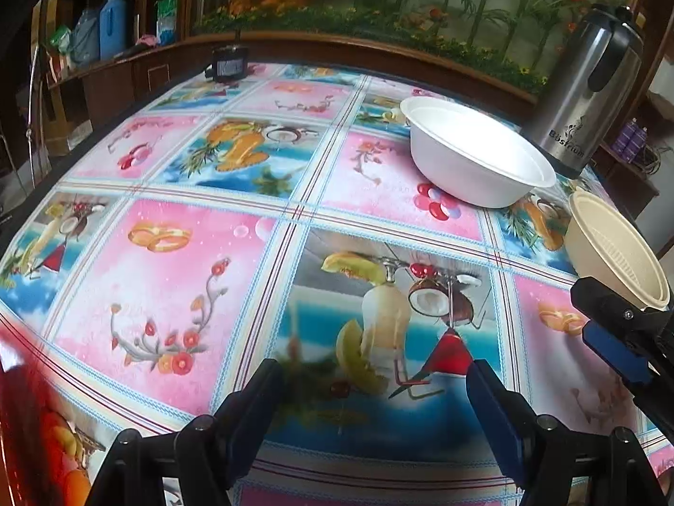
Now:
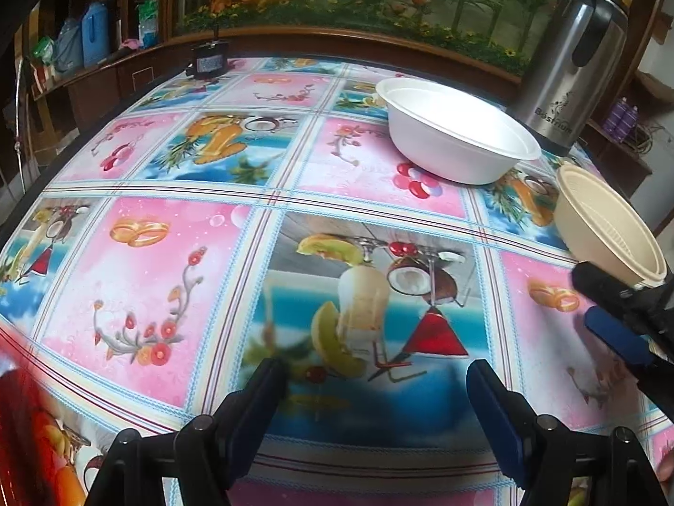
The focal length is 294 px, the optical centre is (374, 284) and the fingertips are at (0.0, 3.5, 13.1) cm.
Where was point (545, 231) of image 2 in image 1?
[556, 255]
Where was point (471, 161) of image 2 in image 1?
[489, 185]
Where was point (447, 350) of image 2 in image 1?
[463, 369]
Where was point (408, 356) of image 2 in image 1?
[428, 375]
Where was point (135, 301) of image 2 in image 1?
[155, 307]
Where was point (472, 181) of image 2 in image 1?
[489, 205]
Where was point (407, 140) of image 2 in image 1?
[429, 161]
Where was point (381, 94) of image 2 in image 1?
[404, 112]
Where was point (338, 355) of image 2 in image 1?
[362, 371]
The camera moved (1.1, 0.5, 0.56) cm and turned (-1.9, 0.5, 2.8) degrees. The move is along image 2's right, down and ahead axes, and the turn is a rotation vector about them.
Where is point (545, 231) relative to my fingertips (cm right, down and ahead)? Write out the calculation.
In image 1: (556, 255)
Lens distortion: too large to triangulate
Depth: about 22.2 cm
Right of the camera: about 14.9 cm
Down from the camera: about -4.6 cm
Offset = (right, down, depth) - fingertips = (14.9, -4.6, 22.2) - (0.0, 3.5, 13.1) = (14.9, -8.1, 9.1) cm
Between the fingers? no
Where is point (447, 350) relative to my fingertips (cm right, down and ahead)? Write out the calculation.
In image 1: (463, 369)
Lens distortion: too large to triangulate
Depth: about 14.2 cm
Right of the camera = (x - centre x) * depth / focal length = (447 - 374) * 14.2 / 294 = 3.5 cm
Down from the camera = (y - centre y) * depth / focal length = (350 - 284) * 14.2 / 294 = 3.2 cm
Offset = (right, down, depth) - fingertips = (3.5, 3.2, 14.2) - (0.0, 3.5, 13.1) = (3.5, -0.3, 1.1) cm
Between the fingers? maybe
